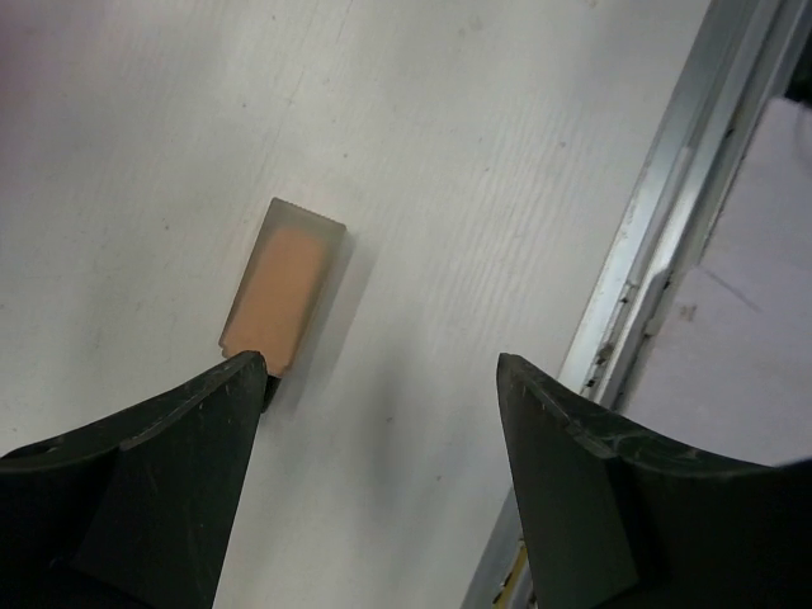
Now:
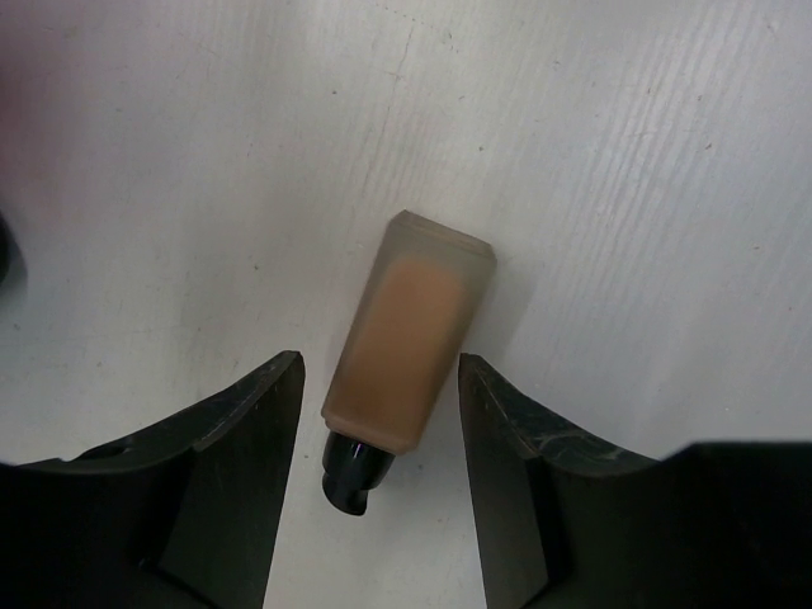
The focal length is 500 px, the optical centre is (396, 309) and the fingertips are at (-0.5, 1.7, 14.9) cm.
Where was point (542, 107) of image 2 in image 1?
[386, 134]
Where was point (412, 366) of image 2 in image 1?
[288, 308]
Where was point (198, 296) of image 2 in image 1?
[112, 248]
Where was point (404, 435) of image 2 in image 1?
[282, 360]
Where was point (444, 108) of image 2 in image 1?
[321, 126]
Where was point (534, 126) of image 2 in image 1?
[381, 145]
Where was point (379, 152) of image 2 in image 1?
[273, 151]
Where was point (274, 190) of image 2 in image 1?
[190, 170]
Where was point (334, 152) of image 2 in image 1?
[240, 147]
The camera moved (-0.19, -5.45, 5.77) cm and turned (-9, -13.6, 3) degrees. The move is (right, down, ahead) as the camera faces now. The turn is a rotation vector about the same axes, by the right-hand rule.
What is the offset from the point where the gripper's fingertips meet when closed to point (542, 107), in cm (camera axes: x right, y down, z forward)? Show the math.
Same point in image 1: (386, 134)
Lens distortion: small
Without the rotation = (386, 134) rotated by (9, 13.6, -3) degrees = (498, 32)
Disparity in y = 32 − 107 = -75 px
Pixels from centre = 32 − 309 = -277 px
Depth = (focal length × move down − pixels from centre × move ahead) / disparity = (500 × (-5.45) − (-277) × 5.77) / (-75) = (-2725 − (-1598.29)) / (-75) = -1126.71 / (-75) = 15.0 cm
Right of the camera = (x − centre x) × depth / focal length = (542 − 396) × 15.0 / 500 = 4.4 cm
Down from the camera = (y − centre y) × depth / focal length = (107 − 309) × 15.0 / 500 = -6.1 cm
From the fingertips = (right, down, depth) − fingertips = (4.4, -6.1, 15.0) − (-0.5, 1.7, 14.9) = (4.9, -7.8, 0.1) cm
Between the fingers? no
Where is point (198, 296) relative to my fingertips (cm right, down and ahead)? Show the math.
Same point in image 1: (112, 248)
Lens distortion: small
Without the rotation = (112, 248) rotated by (9, 13.6, -3) degrees = (243, 187)
Disparity in y = 187 − 296 = -109 px
Pixels from centre = 187 − 309 = -122 px
Depth = (focal length × move down − pixels from centre × move ahead) / disparity = (500 × (-5.45) − (-122) × 5.77) / (-109) = (-2725 − (-703.94)) / (-109) = -2021.06 / (-109) = 18.5 cm
Right of the camera = (x − centre x) × depth / focal length = (198 − 396) × 18.5 / 500 = -7.3 cm
Down from the camera = (y − centre y) × depth / focal length = (296 − 309) × 18.5 / 500 = -0.5 cm
From the fingertips = (right, down, depth) − fingertips = (-7.3, -0.5, 18.5) − (-0.5, 1.7, 14.9) = (-6.8, -2.2, 3.6) cm
Between the fingers? no
